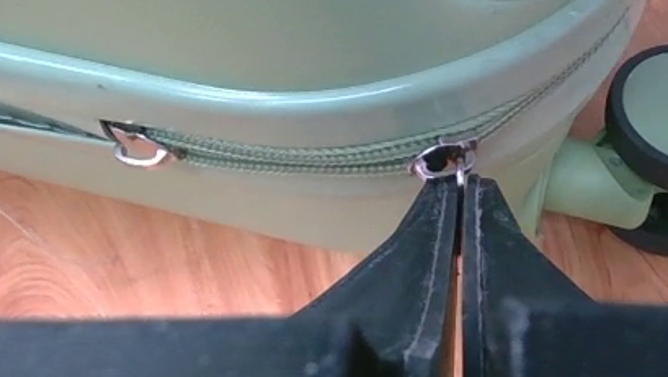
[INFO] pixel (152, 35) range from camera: 13.2 cm
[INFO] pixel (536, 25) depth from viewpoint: 11.9 cm
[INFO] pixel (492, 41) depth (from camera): 11.8 cm
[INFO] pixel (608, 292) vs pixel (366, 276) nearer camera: pixel (366, 276)
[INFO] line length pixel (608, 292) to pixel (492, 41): 14.4 cm
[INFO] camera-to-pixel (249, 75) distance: 13.2 cm
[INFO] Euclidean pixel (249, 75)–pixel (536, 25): 5.3 cm
